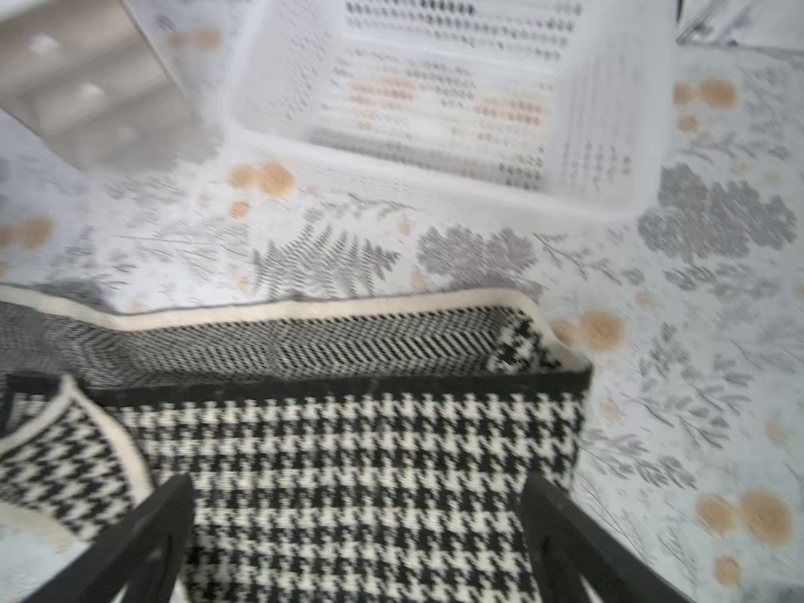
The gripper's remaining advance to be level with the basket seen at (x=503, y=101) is 38.3 cm.
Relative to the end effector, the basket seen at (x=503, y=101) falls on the right.
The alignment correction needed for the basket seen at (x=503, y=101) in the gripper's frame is 16.5 cm to the right and 10.6 cm up.
